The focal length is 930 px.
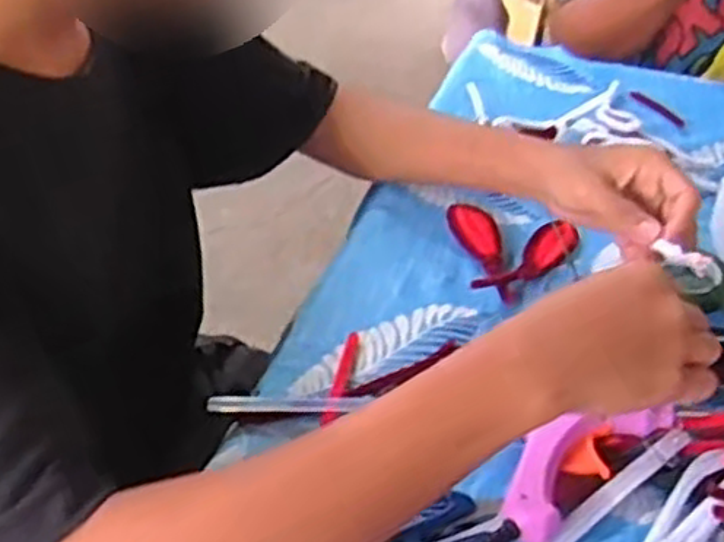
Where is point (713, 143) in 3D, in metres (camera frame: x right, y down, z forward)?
(0.316, -0.114, 0.814)

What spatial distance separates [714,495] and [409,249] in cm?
29.7

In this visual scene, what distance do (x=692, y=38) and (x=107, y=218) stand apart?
750mm

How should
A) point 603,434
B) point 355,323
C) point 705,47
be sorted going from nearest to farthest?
point 603,434, point 355,323, point 705,47

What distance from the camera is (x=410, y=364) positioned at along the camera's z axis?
59.7cm

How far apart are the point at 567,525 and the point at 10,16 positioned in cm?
39.9

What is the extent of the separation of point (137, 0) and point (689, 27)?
729mm

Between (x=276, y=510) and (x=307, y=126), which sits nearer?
(x=276, y=510)

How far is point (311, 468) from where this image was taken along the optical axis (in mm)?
405

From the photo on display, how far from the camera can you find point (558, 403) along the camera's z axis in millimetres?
435

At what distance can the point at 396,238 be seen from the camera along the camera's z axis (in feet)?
2.287

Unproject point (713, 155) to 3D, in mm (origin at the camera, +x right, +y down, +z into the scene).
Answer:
(310, -102, 798)

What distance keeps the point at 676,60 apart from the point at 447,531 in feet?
2.589

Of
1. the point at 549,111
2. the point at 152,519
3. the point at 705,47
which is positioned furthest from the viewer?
the point at 705,47

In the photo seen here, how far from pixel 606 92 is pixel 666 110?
0.199 ft

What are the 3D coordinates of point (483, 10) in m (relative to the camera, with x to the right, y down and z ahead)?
(0.312, -0.665, 2.355)

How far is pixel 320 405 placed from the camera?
1.814 ft

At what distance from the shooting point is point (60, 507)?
402mm

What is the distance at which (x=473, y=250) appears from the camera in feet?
2.244

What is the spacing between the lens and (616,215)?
58.4 centimetres

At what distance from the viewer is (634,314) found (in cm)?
44.8

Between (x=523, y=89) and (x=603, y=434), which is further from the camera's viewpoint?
(x=523, y=89)

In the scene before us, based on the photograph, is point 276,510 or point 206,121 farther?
point 206,121
